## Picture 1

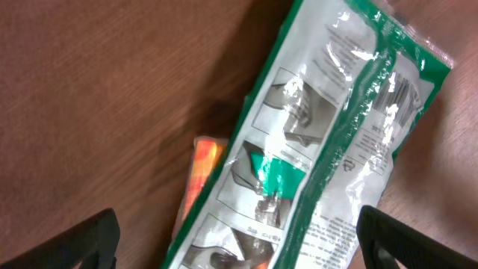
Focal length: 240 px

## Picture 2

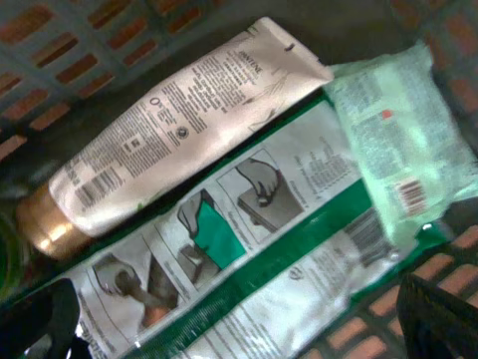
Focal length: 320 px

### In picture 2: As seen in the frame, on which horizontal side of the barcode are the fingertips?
Right

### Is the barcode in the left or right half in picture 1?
Right

